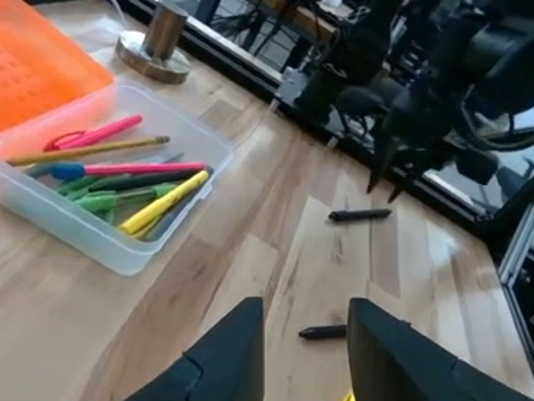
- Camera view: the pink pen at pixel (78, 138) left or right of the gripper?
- left
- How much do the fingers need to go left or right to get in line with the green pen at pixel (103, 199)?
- 13.4 cm left
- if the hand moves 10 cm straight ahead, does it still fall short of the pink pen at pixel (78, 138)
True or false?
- true
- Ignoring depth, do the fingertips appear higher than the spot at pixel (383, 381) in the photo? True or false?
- true
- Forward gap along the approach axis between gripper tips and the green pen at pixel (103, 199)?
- 23.9 cm
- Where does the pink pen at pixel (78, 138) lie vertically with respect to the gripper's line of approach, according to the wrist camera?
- 0.3 cm up
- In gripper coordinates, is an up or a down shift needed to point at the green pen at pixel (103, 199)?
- down
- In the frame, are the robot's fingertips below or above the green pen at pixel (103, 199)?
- below
